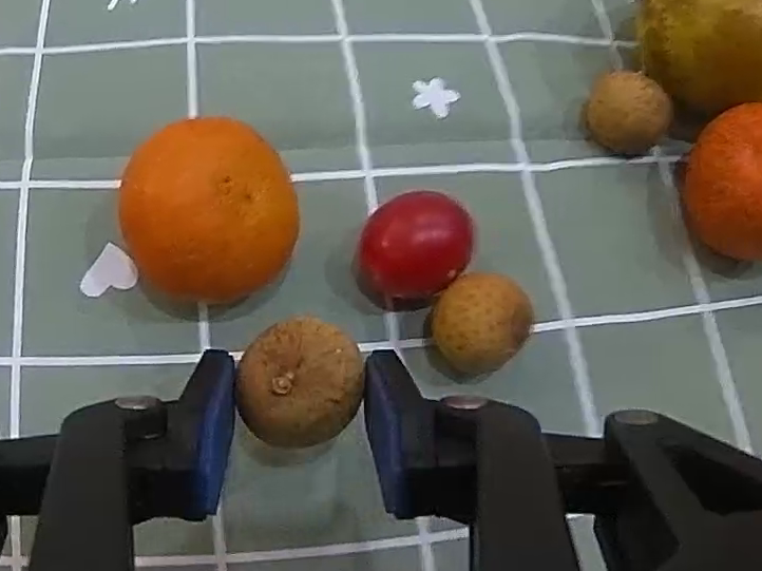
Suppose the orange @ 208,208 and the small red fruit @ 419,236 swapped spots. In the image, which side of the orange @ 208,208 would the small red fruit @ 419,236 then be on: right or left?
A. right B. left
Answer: B
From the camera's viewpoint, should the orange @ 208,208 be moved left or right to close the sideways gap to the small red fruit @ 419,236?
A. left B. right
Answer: B
